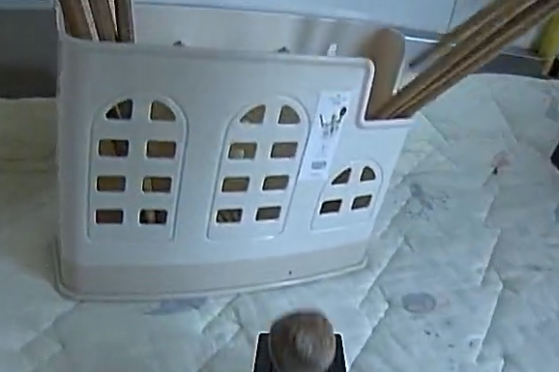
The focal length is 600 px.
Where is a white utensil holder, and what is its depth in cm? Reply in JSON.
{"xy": [224, 158], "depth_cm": 28.6}
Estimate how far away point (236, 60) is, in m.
0.255
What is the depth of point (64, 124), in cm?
25.3
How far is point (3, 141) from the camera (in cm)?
36.6
